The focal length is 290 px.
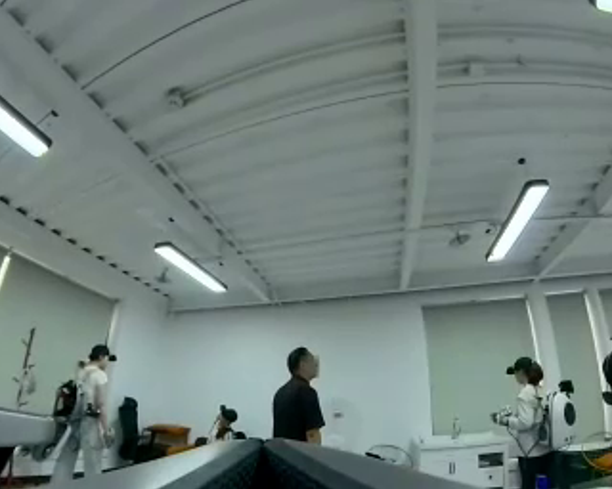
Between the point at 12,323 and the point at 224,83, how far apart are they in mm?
3146

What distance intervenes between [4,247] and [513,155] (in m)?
4.670

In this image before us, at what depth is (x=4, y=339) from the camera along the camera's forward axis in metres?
1.946

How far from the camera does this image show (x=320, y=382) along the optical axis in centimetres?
338.3

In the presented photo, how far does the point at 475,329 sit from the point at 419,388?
108.0 centimetres

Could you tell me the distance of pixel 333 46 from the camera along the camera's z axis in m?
1.399

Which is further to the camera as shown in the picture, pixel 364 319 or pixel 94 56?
pixel 364 319

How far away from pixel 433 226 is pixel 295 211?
4.428ft

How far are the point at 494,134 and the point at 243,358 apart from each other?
3.729 meters

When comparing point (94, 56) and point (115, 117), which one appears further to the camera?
point (115, 117)

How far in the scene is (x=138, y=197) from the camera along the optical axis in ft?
7.540

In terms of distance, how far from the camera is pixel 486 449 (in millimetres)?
2247

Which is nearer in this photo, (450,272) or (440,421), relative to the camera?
(440,421)

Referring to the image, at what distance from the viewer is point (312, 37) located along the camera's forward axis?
53.26 inches

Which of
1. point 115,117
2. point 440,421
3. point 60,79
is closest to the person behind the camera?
point 60,79

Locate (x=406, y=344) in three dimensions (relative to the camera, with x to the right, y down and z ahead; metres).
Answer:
(1.292, 1.226, 3.439)

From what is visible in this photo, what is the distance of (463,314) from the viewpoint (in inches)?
139.74

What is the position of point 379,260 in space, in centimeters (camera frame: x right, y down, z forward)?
(86.0, 17.7, 336.9)

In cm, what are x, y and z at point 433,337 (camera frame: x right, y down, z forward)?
(165.2, 113.1, 345.9)

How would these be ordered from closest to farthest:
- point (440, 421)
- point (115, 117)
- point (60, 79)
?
1. point (60, 79)
2. point (115, 117)
3. point (440, 421)

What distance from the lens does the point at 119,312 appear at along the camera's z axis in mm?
3401

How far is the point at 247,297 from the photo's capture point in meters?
4.075

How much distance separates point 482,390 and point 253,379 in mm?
2969
